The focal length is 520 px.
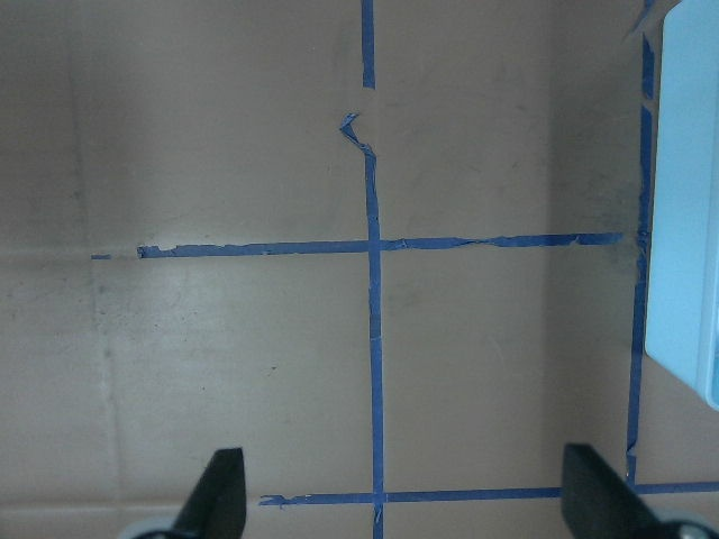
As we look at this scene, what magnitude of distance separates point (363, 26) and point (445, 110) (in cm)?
9.8

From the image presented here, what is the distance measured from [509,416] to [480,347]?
72 millimetres

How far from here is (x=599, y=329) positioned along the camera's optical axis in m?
0.473

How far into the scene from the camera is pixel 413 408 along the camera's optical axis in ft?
1.586

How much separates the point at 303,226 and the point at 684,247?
31.4 cm

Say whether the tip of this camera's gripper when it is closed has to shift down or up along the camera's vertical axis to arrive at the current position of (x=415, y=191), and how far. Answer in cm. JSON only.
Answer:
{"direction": "up", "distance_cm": 12.5}

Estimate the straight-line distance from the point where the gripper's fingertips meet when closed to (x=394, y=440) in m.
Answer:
0.345

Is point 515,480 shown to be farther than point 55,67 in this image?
Yes

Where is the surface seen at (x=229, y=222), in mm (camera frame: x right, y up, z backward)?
(-121, 38, -459)

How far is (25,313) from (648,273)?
565 millimetres

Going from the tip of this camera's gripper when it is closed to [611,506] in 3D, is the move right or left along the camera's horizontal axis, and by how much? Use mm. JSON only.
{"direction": "right", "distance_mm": 44}

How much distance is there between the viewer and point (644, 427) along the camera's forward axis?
48.7cm

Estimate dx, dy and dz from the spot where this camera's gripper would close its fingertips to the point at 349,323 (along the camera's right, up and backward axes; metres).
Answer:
(-0.026, 0.007, -0.312)

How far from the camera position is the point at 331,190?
0.455 meters

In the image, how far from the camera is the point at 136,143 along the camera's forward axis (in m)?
0.449

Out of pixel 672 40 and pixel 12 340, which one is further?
pixel 12 340

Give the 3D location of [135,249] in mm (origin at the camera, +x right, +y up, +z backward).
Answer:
(-206, 14, -462)

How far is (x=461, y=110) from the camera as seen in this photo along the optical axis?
445 millimetres

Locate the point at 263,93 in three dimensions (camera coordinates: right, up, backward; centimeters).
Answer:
(-8.8, 14.7, -44.3)

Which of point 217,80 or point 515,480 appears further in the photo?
point 515,480

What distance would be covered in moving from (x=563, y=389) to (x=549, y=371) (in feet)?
0.072

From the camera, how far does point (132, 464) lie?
1.611 ft

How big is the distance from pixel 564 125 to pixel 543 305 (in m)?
0.160

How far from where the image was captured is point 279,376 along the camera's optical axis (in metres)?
0.479

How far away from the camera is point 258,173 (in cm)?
45.2
